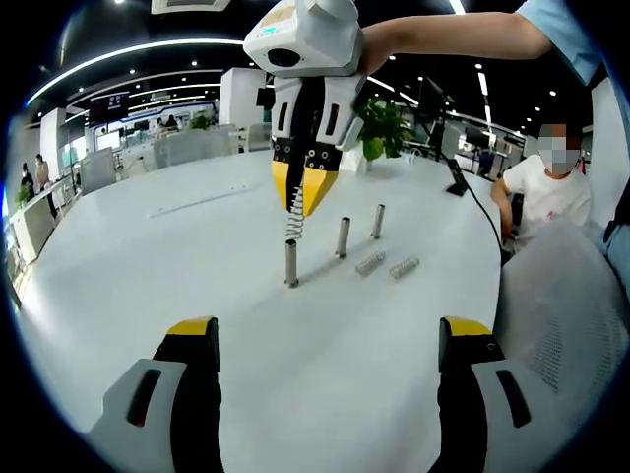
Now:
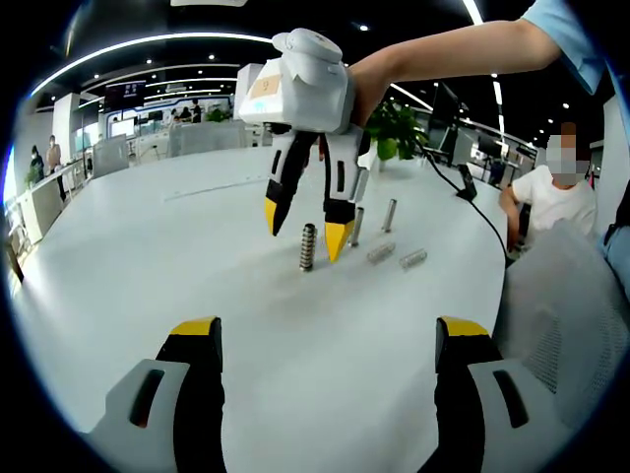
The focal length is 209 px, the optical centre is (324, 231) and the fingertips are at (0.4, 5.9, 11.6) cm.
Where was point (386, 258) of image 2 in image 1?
[376, 268]
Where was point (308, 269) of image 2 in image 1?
[294, 285]
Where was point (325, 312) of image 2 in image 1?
[316, 326]
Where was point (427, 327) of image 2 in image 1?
[424, 332]
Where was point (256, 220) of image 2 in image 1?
[244, 233]
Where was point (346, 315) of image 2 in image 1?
[337, 329]
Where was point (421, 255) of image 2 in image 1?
[413, 262]
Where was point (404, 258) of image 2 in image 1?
[394, 268]
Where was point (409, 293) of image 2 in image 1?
[403, 301]
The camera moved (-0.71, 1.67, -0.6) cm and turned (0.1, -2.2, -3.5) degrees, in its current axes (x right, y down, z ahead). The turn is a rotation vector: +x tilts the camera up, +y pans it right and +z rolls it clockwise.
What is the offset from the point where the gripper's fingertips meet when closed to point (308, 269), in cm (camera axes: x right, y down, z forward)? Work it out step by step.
Same point in image 1: (294, 285)
Lens distortion: too large to triangulate
Depth by eye ~ 24.9 cm
Right of the camera ~ -2.0 cm
Down from the camera ~ 4.7 cm
From the fingertips = (right, down, depth) - fingertips = (-2.0, 4.7, 24.9) - (0.4, 5.9, 11.6) = (-2.4, -1.2, 13.3) cm
Between the fingers? no
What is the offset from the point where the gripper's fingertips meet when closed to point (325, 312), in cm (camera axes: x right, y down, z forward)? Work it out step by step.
Same point in image 1: (316, 326)
Lens distortion: too large to triangulate
Depth by eye ~ 19.6 cm
Right of the camera ~ 0.0 cm
Down from the camera ~ 8.1 cm
From the fingertips = (right, down, depth) - fingertips = (0.0, 8.1, 19.6) - (0.4, 5.9, 11.6) = (-0.4, 2.2, 8.0) cm
Between the fingers? no
